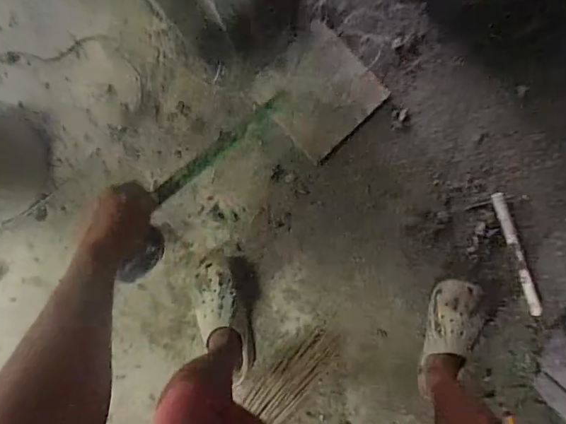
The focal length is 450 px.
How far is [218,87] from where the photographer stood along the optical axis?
0.993 meters

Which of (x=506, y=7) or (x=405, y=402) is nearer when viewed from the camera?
(x=506, y=7)

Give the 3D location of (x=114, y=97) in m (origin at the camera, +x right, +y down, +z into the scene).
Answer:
(-0.370, -0.252, 1.009)

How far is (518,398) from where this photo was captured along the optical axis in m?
1.020

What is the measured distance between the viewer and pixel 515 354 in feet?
3.371

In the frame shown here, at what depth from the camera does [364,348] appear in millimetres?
1056

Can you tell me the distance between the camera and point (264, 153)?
0.988 m

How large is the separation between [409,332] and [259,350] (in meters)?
0.352

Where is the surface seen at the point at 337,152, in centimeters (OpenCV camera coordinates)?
(12.0, -13.1, 99.2)

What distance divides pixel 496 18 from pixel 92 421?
1019 millimetres

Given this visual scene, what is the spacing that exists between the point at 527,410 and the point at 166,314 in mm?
849

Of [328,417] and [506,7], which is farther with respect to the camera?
[328,417]

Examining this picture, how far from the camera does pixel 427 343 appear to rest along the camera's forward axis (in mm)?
990

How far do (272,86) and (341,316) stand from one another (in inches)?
21.26

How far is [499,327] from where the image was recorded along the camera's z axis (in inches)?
41.02

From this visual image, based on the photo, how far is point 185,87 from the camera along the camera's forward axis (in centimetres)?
99.4

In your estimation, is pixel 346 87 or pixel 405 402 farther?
pixel 405 402

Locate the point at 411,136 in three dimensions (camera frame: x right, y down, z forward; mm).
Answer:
(284, -168, 998)

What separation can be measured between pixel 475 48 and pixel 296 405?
0.886 m

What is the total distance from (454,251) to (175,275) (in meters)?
0.640

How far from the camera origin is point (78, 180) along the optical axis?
3.383 ft
